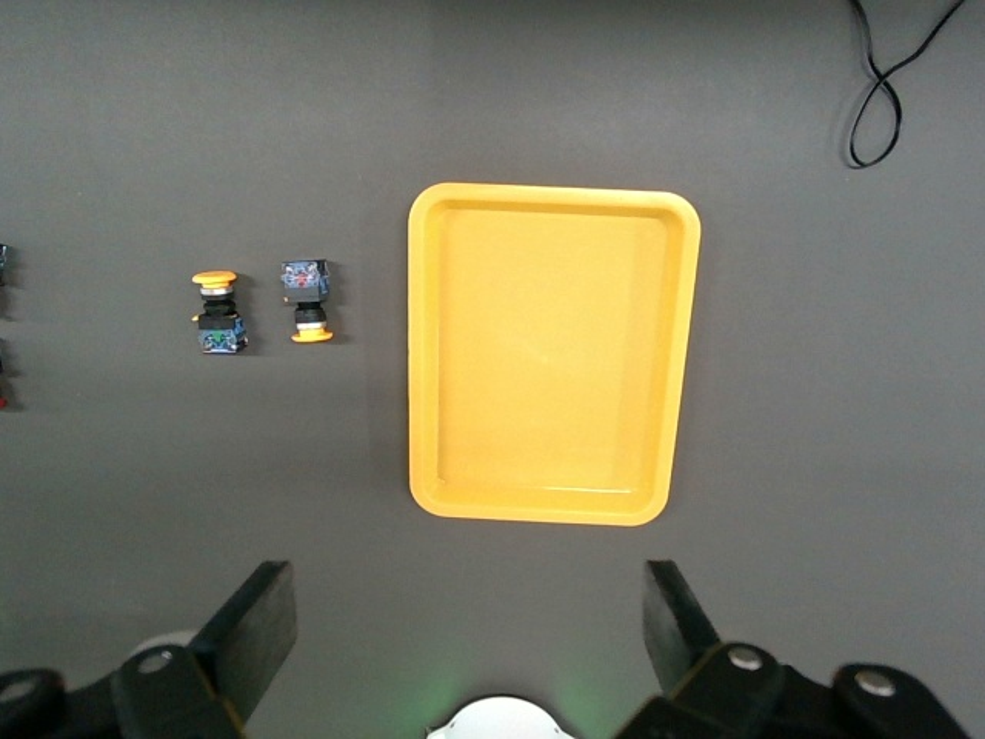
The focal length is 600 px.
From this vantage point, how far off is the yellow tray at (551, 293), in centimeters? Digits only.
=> 58.2
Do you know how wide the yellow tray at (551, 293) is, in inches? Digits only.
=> 10.3
